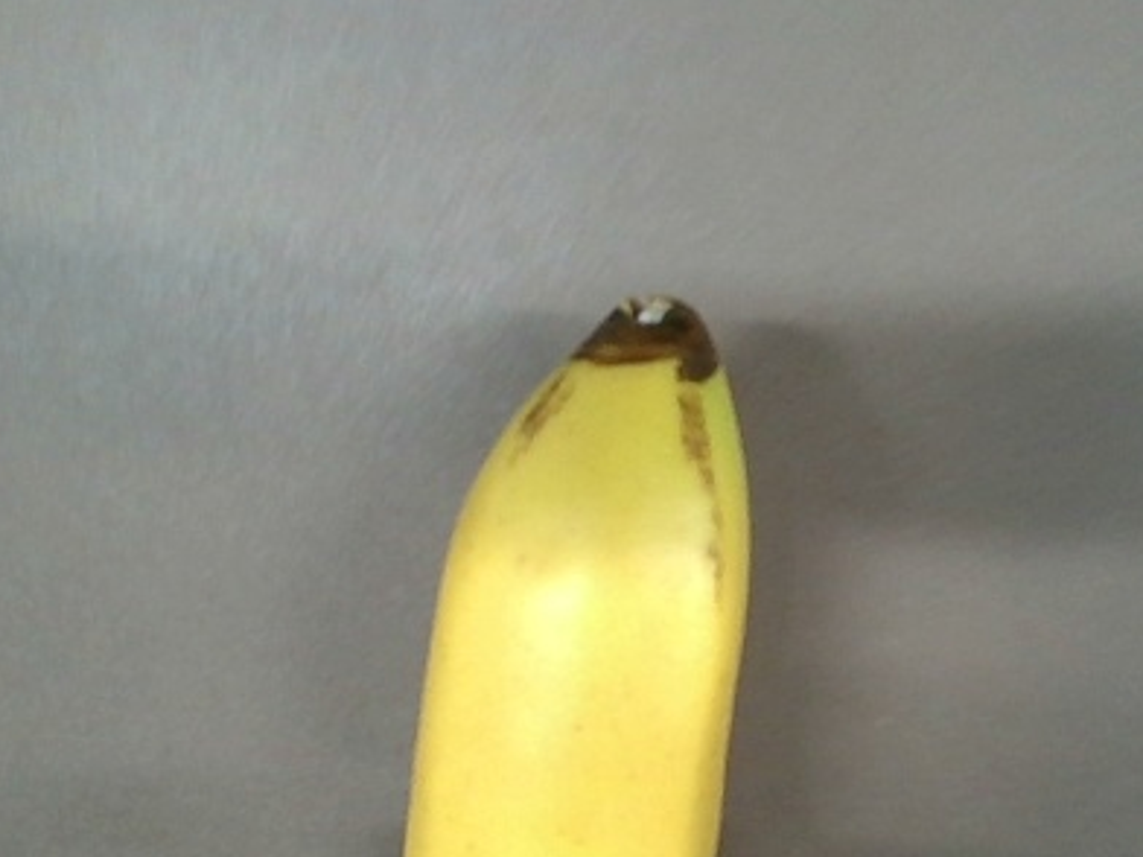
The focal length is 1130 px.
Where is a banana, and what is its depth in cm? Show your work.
Location: (564, 829)
Endpoints: (414, 760), (721, 793)
Size in pixels = √((721 - 414)² + (793 - 760)²) = 309 px
Real size ≈ 3.6 cm
Distance = focal length × real size / size in pixels = 1130 × 3.6 / 309 = 13.2 cm
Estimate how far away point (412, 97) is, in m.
0.153
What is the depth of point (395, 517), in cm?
16.6
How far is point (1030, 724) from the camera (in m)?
0.161
